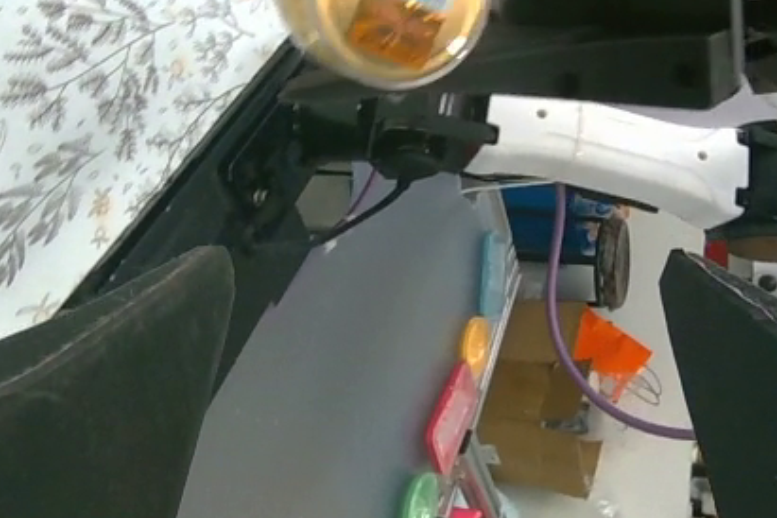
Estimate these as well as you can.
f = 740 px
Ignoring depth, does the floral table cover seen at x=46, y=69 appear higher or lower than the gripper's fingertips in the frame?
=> higher
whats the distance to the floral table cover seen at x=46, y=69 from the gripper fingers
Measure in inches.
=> 11
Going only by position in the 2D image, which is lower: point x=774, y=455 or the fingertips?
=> point x=774, y=455
